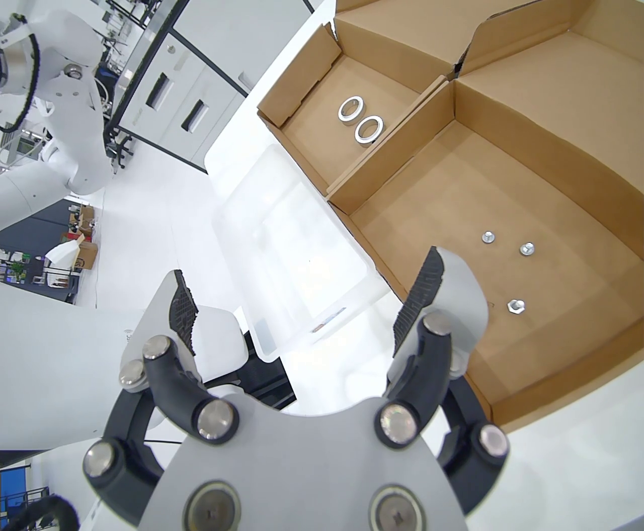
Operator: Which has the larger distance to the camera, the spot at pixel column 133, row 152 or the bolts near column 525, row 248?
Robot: the spot at pixel column 133, row 152
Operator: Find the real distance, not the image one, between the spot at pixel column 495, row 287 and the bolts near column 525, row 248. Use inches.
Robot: 2.1in
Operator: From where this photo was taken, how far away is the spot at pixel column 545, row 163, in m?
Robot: 0.237m
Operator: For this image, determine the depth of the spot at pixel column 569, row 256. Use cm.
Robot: 22.9cm
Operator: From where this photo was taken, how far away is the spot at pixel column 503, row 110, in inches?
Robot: 9.6in
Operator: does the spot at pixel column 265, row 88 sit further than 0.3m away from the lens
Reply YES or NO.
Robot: YES
